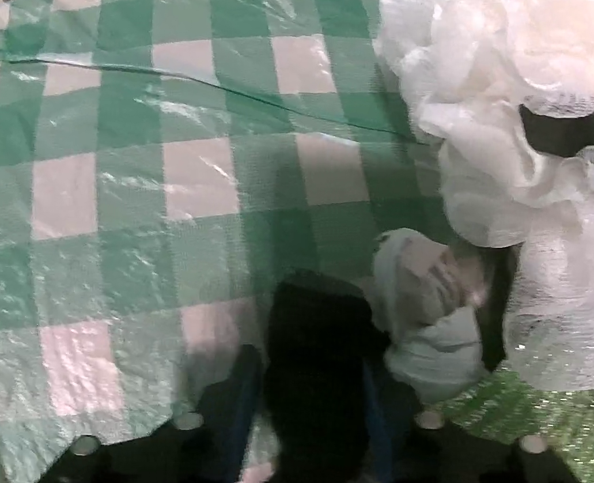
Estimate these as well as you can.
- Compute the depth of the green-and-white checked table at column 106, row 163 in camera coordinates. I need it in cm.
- about 14.0 centimetres
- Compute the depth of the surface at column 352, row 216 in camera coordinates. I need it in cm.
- about 16.4 centimetres
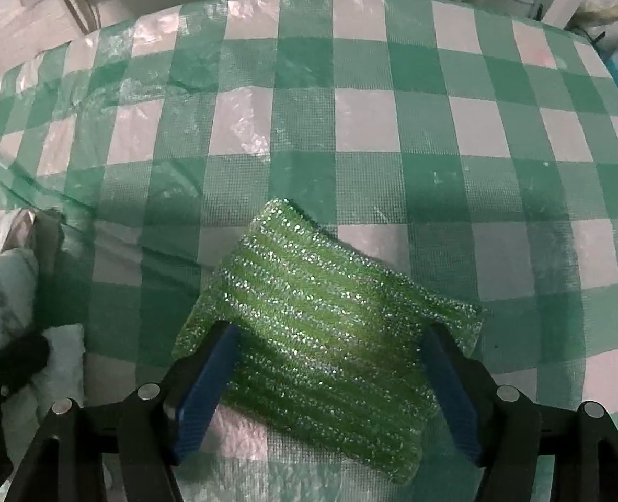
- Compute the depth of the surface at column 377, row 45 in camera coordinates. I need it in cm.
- about 14.5 centimetres
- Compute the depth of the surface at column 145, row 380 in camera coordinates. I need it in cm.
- about 11.9 centimetres
